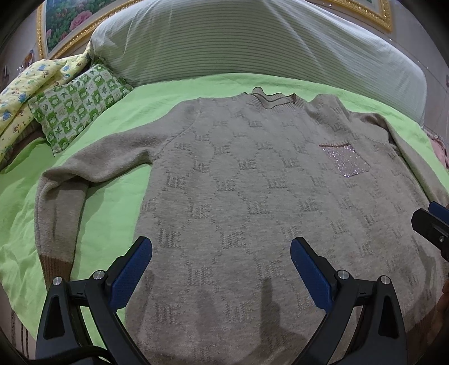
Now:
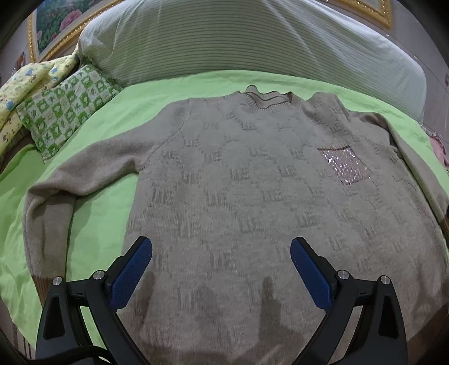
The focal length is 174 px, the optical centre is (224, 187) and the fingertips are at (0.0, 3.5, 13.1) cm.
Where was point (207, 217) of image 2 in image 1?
[218, 200]
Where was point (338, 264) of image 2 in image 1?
[340, 246]
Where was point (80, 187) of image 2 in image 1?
[94, 175]
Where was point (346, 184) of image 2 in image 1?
[346, 177]
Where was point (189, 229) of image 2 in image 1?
[201, 211]
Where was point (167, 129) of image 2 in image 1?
[179, 125]
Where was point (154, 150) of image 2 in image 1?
[167, 142]
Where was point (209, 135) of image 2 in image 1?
[219, 131]
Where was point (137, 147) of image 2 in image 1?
[151, 140]
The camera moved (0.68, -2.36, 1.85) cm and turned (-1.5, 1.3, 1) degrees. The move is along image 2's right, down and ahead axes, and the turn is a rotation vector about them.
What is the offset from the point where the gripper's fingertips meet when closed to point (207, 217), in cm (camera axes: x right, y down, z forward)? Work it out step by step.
In image 1: (218, 200)
Lens distortion: small
Corrected for the turn = (218, 200) rotated by (1.5, -1.3, -1) degrees = (214, 196)
Disparity in y = 196 - 217 = -21 px
Pixels from centre = 196 - 187 = 9 px
Depth = (focal length · move down - pixels from centre · move ahead) / disparity = (174 · (-2.36) - 9 · 1.85) / (-21) = (-410.64 - 16.65) / (-21) = -427.29 / (-21) = 20.3 cm
Right of the camera = (x - centre x) · depth / focal length = (207 - 224) · 20.3 / 174 = -2.0 cm
Down from the camera = (y - centre y) · depth / focal length = (217 - 187) · 20.3 / 174 = 3.5 cm
From the fingertips = (right, down, depth) - fingertips = (-2.0, 3.5, 20.3) - (0.0, 3.5, 13.1) = (-2.0, 0.0, 7.2) cm
Between the fingers? no
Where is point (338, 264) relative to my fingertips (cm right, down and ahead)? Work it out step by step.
In image 1: (340, 246)
Lens distortion: too large to triangulate
Estimated depth ≈ 14.5 cm
Right of the camera ≈ 12.4 cm
Down from the camera ≈ 8.4 cm
From the fingertips = (right, down, depth) - fingertips = (12.4, 8.4, 14.5) - (0.0, 3.5, 13.1) = (12.4, 4.9, 1.4) cm
Between the fingers? no
